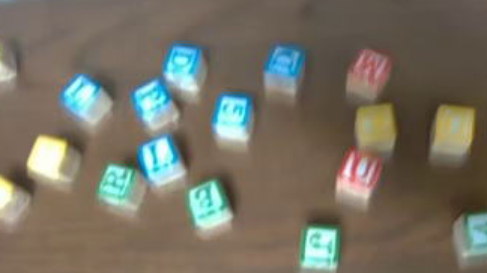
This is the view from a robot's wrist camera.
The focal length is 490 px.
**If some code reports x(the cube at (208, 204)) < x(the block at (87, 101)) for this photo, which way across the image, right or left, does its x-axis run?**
left

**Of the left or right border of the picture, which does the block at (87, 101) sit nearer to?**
left

